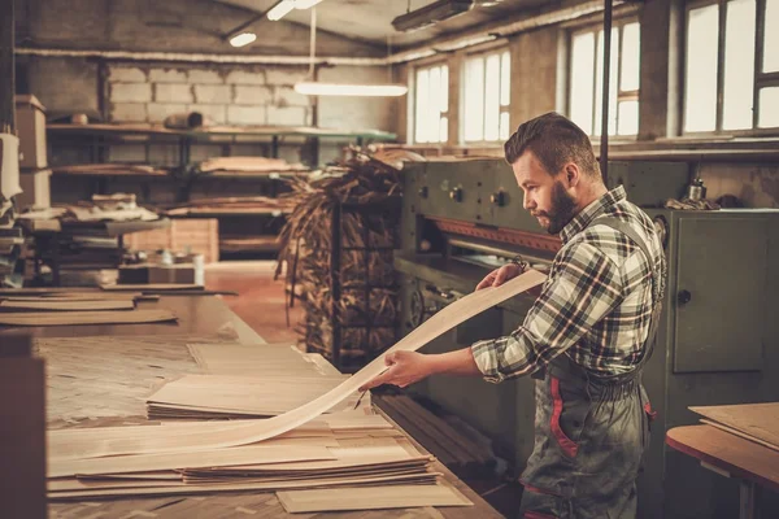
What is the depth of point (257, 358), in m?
2.910
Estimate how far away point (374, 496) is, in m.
1.787
